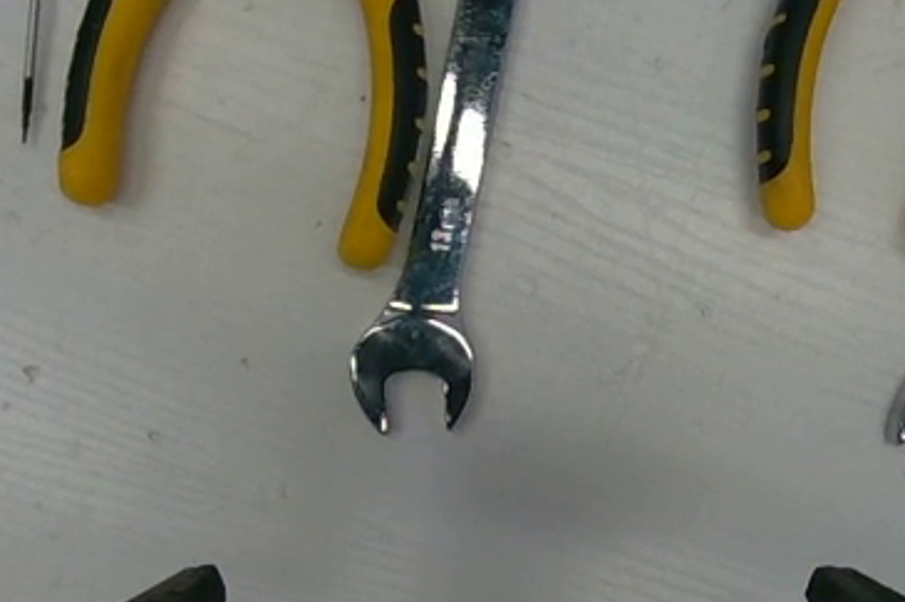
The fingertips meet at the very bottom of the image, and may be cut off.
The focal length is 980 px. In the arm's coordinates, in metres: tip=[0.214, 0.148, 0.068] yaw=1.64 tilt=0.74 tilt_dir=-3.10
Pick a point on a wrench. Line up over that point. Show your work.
Wrench: pixel (454, 122)
Going straight down, the gripper lands at: (503, 507)
Gap right in the picture: about -0.010 m
Gap up in the picture: about 0.088 m
Picture right, in the arm's axes = (cos(yaw), sin(yaw)) = (cos(1.64), sin(1.64)) = (-0.069, 0.998)
Picture up, in the arm's axes = (-sin(yaw), cos(yaw)) = (-0.998, -0.069)
Move = gap right * picture right + gap up * picture up = -0.010 * (-0.069, 0.998) + 0.088 * (-0.998, -0.069) = (-0.087, -0.016) m
New position = tip + move = (0.214, 0.148) + (-0.087, -0.016) = (0.127, 0.132) m
Distance to move = sqrt((-0.087)^2 + (-0.016)^2) = 0.088 m
Lined up before moving (within 0.02 m)? 0.088 >= 0.02, so no
